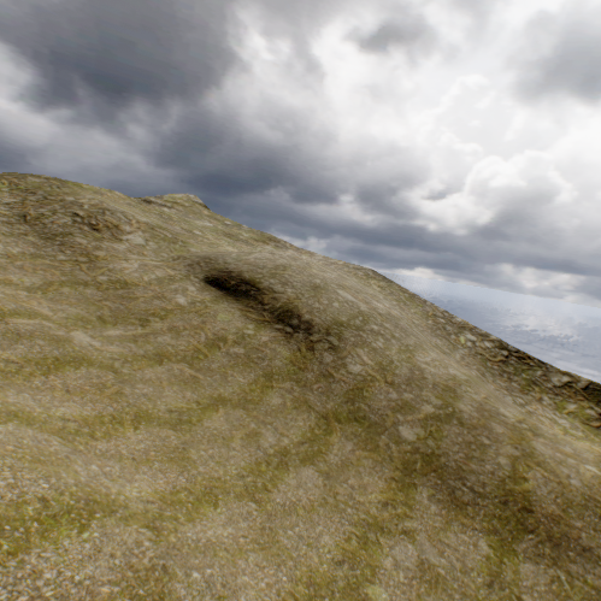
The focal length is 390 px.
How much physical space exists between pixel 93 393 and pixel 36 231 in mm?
15158

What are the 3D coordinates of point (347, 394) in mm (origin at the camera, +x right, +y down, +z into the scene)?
(1944, 3800, 16011)

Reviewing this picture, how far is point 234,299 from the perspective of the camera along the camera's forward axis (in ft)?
70.8

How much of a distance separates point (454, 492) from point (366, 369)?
20.3 feet

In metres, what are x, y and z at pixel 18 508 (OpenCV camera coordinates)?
(-4.06, 2.99, 5.91)

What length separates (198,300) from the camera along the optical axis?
20231mm

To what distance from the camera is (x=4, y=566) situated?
4999 millimetres

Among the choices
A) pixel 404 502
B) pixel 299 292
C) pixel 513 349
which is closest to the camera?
pixel 404 502

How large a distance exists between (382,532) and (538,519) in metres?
5.51

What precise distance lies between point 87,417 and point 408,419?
11154 millimetres

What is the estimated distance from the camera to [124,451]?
9.36 m

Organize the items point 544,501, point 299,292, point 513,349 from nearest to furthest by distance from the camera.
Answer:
point 544,501 < point 299,292 < point 513,349

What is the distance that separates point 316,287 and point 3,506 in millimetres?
18873

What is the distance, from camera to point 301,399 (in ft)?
50.3

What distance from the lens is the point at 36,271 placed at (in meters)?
17.3

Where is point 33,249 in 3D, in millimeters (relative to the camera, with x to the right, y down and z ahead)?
(-13121, -2535, 19196)

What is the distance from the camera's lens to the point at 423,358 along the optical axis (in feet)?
68.2

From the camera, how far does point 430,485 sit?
12.8 m

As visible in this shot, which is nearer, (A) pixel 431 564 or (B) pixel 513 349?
(A) pixel 431 564

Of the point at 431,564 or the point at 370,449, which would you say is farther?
the point at 370,449

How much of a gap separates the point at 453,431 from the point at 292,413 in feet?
20.8

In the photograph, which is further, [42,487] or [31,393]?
[31,393]

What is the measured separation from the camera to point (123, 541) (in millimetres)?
6426
